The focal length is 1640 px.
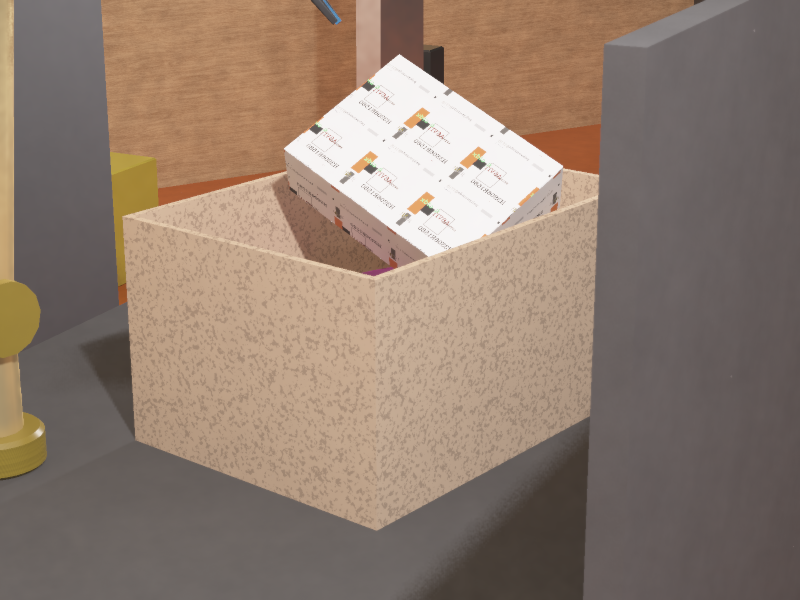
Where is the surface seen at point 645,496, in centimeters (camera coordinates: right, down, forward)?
(12.2, 9.7, 81.4)

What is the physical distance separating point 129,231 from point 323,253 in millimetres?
273

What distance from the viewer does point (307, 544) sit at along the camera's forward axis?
4.436ft

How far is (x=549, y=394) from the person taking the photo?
1545 mm

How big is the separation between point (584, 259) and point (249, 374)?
34.1 centimetres

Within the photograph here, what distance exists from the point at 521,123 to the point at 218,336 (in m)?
4.32

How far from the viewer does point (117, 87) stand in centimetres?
485.3

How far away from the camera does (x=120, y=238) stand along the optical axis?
4.06 meters

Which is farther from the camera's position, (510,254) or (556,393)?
(556,393)

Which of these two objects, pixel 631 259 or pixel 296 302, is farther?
pixel 296 302

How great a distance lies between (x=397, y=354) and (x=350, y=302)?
6.0 cm

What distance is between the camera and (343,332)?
134.3 cm

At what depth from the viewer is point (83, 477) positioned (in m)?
1.48

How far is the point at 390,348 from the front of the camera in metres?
1.34

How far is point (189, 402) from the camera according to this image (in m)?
1.49

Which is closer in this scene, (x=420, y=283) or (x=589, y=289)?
(x=420, y=283)

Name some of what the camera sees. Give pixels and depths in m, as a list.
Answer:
- box (418, 168): 1.521 m

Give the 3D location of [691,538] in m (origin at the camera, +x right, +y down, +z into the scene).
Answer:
(0.161, 0.131, 0.905)
